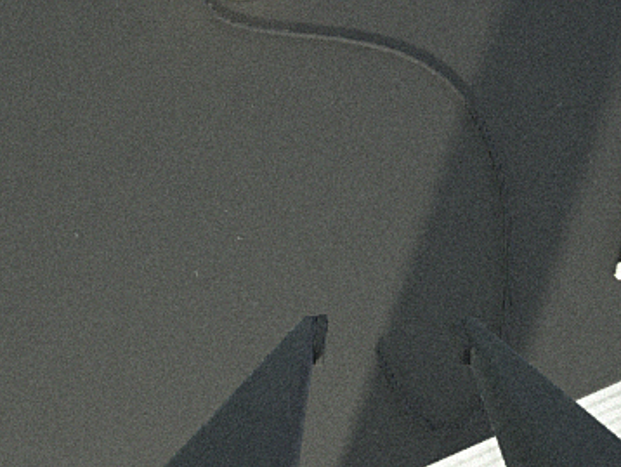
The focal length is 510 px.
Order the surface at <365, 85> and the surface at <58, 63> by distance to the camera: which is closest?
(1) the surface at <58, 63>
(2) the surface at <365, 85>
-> 2
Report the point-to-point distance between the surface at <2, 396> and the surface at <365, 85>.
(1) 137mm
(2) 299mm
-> 2
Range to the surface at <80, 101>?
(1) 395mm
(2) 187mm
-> 1
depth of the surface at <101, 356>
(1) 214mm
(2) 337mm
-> 2
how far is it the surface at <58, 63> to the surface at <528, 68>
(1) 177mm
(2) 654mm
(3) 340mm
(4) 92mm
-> 3
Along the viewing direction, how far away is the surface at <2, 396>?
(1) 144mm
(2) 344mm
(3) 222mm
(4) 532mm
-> 2
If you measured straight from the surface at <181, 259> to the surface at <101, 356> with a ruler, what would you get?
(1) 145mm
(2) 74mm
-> 2
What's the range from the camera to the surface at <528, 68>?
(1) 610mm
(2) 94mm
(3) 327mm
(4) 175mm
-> 3
